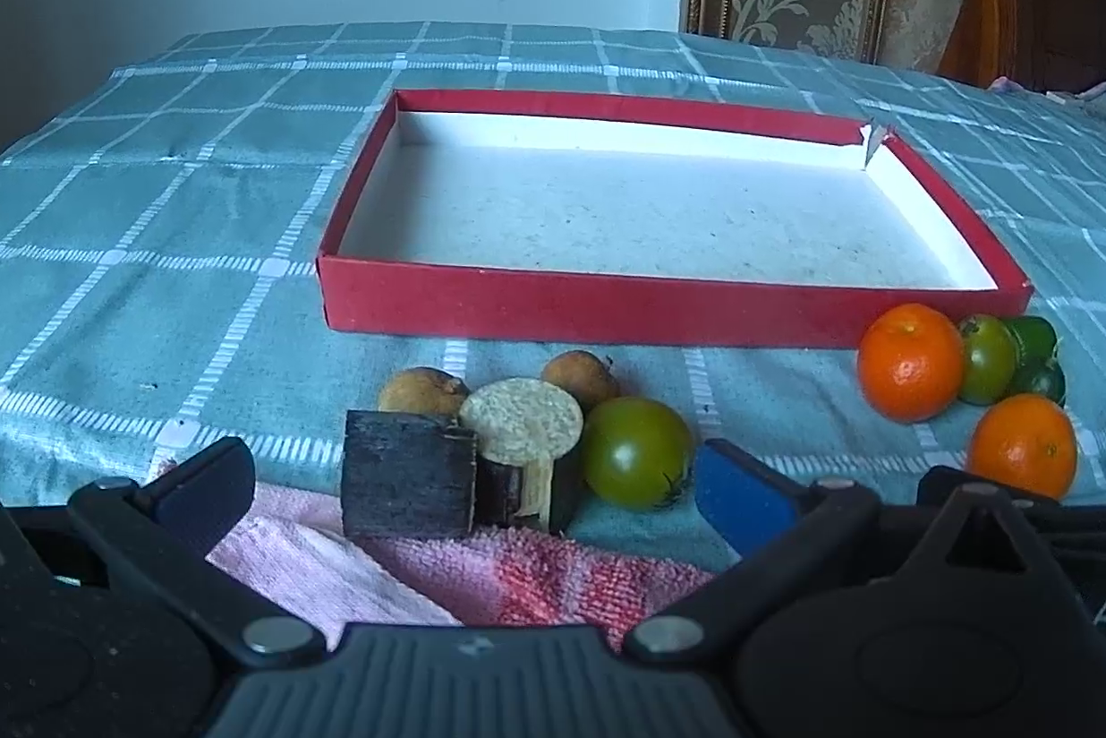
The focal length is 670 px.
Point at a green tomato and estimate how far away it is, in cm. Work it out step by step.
Location: (635, 447)
Opposite edges: (624, 506), (647, 398)
Apparent size = √((647 − 624)² + (506 − 398)²) = 110 px
Physical size ≈ 3.1 cm
Depth = focal length × physical size ÷ apparent size = 670 × 3.1 ÷ 110 = 18.9 cm
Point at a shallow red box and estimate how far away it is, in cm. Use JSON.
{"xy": [486, 212], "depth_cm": 32.9}
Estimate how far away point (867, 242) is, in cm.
31.9
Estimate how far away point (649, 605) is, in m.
0.14
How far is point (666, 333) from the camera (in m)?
0.25
